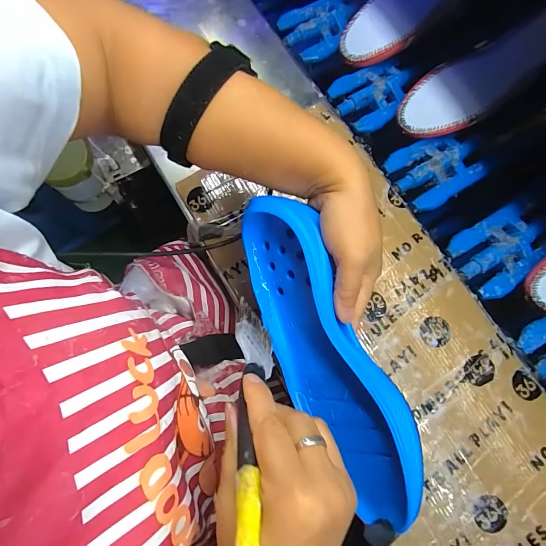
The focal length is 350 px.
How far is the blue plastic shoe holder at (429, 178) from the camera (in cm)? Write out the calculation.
Edges: (398, 191), (473, 142)
True span ≈ 12.2 cm
Span in the image = √((473 − 398)² + (191 − 142)²) = 90 px
Distance from the camera = focal length × true span / span in the image = 350 × 12.2 / 90 = 47.4 cm
